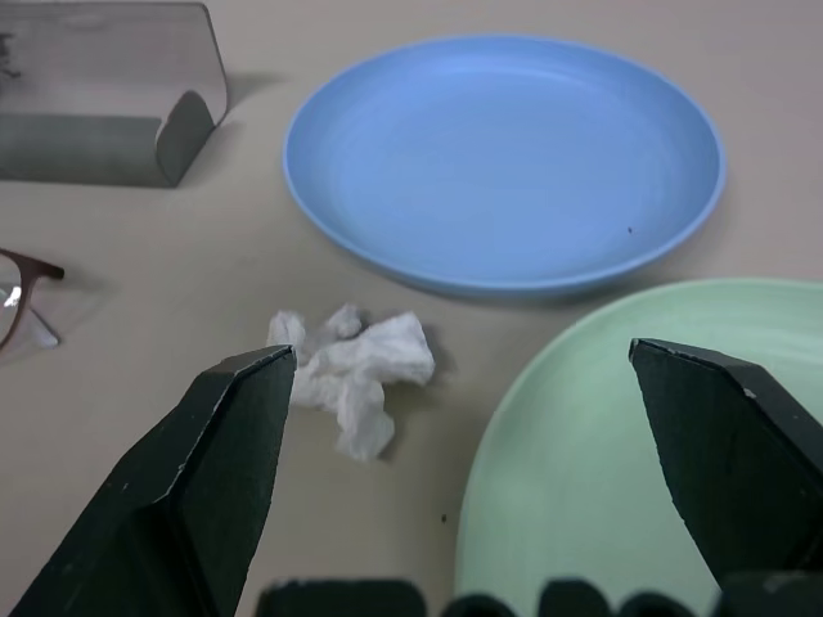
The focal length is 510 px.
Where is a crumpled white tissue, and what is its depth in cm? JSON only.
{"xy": [350, 374], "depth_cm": 15.9}
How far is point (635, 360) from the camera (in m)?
0.10
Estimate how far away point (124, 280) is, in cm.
20.9
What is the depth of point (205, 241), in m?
0.22
